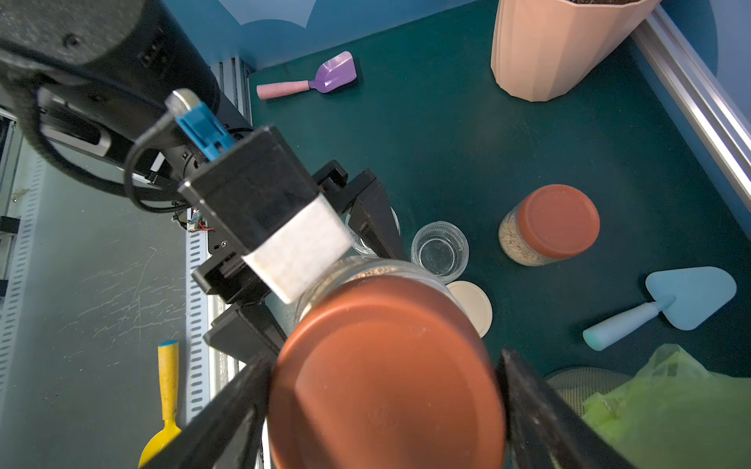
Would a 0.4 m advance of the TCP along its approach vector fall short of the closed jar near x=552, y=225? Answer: no
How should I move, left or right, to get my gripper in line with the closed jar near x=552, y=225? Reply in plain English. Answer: Right!
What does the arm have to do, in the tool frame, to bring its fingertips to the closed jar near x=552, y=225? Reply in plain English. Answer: Move the gripper 0.204 m to the right, 0.055 m down and 0.210 m forward.
